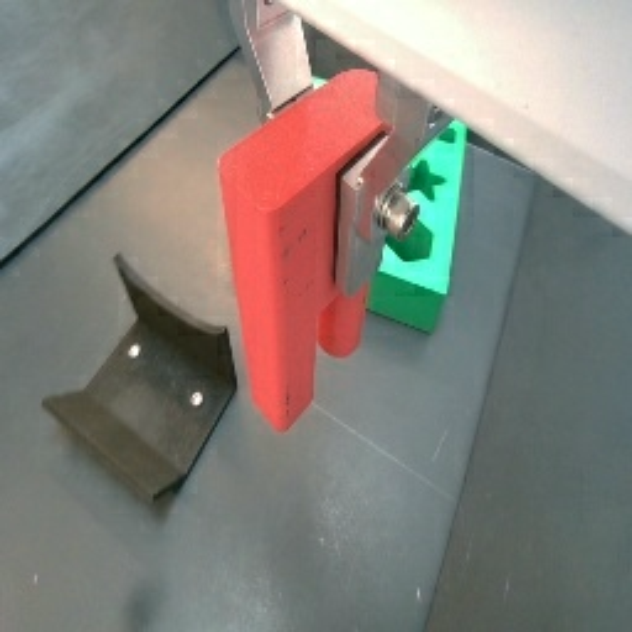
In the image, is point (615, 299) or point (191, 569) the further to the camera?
point (615, 299)

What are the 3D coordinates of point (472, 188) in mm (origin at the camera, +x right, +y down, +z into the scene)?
(217, -126, 508)

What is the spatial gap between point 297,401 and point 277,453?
0.599 feet

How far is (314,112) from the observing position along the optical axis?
0.382ft

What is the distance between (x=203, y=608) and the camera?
0.285 metres

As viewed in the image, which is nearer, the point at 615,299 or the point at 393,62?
the point at 393,62

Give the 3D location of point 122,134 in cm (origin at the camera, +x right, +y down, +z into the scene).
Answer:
(-24.9, -18.2, 51.1)

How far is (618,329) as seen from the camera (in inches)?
12.07

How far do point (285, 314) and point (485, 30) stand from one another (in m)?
0.080

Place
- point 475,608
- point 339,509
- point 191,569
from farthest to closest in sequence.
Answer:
1. point 339,509
2. point 191,569
3. point 475,608

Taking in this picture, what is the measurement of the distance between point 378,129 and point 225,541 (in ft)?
0.904

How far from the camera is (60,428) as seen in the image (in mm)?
343

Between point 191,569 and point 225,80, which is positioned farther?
point 225,80

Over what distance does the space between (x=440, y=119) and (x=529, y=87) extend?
0.039m

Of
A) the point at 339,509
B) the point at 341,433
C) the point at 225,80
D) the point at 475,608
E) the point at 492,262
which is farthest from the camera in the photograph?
the point at 225,80

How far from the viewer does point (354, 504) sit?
0.323 m

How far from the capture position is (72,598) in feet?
0.934

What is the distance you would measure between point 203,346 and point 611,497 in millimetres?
308

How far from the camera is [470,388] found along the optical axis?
37.5 centimetres

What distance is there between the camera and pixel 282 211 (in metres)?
0.100

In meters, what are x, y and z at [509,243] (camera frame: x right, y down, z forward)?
(0.245, -0.066, 0.466)

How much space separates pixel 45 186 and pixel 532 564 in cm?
55.3

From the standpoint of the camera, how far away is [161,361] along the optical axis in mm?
368
